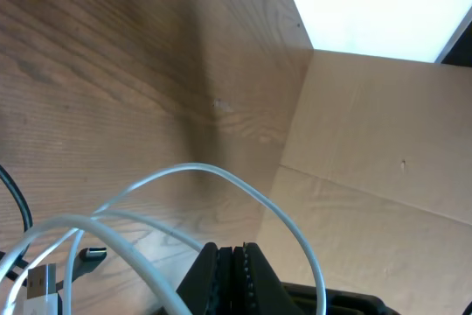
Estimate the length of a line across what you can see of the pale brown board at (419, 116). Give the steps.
Real size ≈ 41.3 cm
Edge pixels: (394, 199), (435, 64)
Apparent size = √((435 - 394)² + (199 - 64)²) = 141 px
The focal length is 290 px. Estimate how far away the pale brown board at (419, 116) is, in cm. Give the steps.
Distance from the camera = focal length × real size / apparent size = 290 × 41.3 / 141 = 84.9 cm
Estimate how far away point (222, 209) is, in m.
0.685
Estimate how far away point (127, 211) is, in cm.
38.8
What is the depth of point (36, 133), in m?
0.252
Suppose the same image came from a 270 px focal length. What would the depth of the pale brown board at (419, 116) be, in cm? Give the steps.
Distance from the camera = focal length × real size / apparent size = 270 × 41.3 / 141 = 79.1 cm
